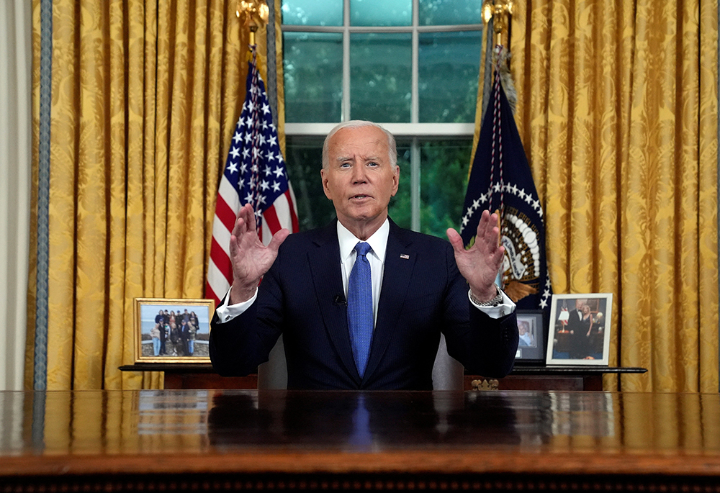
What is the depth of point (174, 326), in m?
3.340
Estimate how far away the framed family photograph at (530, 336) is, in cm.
330.9
